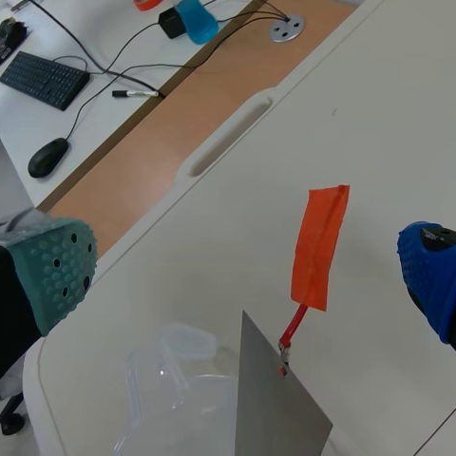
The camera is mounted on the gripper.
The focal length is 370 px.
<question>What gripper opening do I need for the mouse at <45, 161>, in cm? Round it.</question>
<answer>I'd say 5 centimetres.</answer>
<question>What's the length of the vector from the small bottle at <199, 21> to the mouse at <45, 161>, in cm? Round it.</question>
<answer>Close to 45 centimetres.</answer>
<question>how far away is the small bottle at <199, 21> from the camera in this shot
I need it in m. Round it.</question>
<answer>It's roughly 0.79 metres from the lens.</answer>
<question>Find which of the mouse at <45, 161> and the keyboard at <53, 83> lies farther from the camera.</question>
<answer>The keyboard is farther.</answer>
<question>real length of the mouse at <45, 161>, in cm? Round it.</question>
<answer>About 11 centimetres, I think.</answer>
